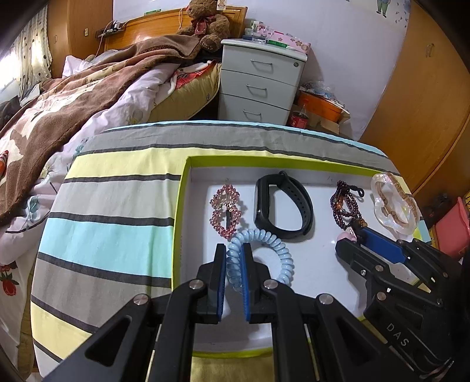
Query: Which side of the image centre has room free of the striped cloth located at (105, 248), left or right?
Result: Right
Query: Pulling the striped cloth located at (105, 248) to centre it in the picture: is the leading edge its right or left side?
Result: Right
